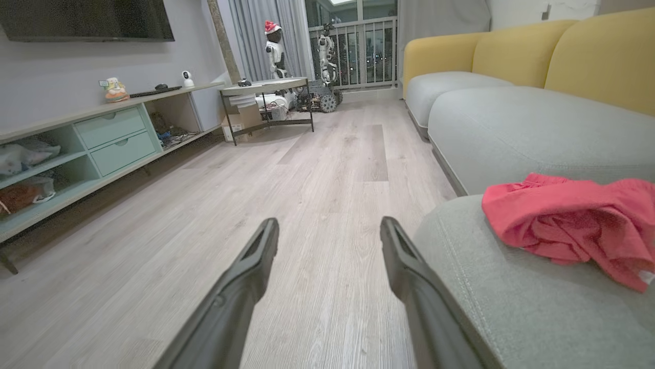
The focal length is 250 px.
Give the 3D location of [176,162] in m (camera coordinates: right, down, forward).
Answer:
(-1.252, -0.179, 2.123)

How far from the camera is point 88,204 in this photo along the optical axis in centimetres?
160.3

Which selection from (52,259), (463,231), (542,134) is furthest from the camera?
(52,259)

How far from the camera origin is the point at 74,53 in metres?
1.589

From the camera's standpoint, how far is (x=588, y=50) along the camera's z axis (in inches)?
43.93

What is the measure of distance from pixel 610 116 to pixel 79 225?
92.33 inches

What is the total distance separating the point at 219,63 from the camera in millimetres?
2990

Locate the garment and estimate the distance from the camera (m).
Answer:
(568, 221), 0.288 m

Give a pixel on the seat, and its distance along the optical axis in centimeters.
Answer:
(511, 303), 27.8 centimeters

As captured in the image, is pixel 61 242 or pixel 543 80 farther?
pixel 543 80

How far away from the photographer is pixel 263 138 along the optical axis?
8.097 feet

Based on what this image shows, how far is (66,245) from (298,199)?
1134 mm

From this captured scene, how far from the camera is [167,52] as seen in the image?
2.320 m

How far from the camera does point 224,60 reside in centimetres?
273.5

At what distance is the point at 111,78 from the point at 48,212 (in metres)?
1.042

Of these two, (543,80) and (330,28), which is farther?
(330,28)

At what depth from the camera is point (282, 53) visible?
3.178m

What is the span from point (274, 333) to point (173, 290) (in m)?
0.415

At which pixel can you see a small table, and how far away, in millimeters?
[266,86], 2114 millimeters

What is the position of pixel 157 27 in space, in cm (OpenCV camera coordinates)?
(-145.8, -135.1, 216.2)
